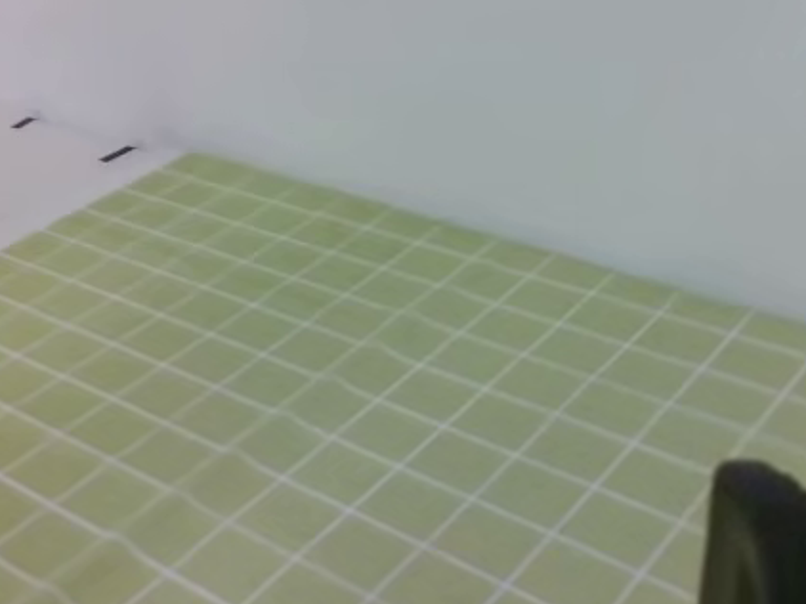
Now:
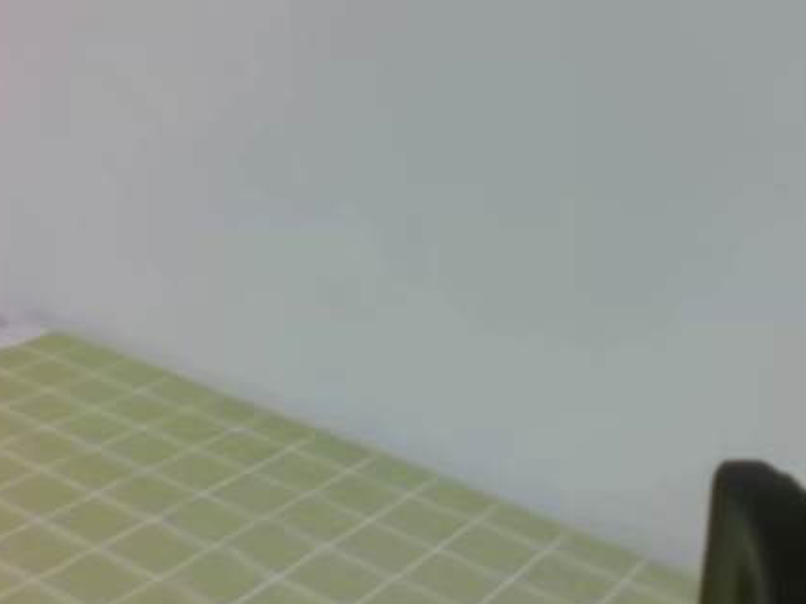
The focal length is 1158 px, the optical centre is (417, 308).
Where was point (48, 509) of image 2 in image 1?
[215, 323]
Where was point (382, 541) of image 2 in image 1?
[508, 321]
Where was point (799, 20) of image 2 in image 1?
out of view
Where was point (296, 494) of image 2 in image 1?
[427, 285]
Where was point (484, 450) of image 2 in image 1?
[593, 225]
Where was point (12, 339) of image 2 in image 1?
[152, 163]
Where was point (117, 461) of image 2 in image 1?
[265, 272]
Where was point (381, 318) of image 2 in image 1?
[484, 112]
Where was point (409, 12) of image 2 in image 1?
out of view
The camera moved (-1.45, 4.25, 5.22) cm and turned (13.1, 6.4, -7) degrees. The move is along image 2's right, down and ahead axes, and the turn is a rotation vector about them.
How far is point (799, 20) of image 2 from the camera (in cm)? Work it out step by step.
In image 1: out of view, so can't triangulate
Estimated depth: about 52.8 cm
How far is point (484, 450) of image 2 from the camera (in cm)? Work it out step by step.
In image 1: (593, 225)
Lens distortion: small
With the camera's turn undone = (593, 225) rotated by (-13.1, -6.4, 7) degrees = (456, 505)
Parallax in y = 505 - 450 = 55 px
Pixels from centre = 505 - 308 = 197 px
Depth = (focal length * move down - pixels from centre * move ahead) / parallax = (1158 * 4.25 - 197 * 5.22) / 55 = (4921.5 - 1028.34) / 55 = 3893.16 / 55 = 70.8 cm
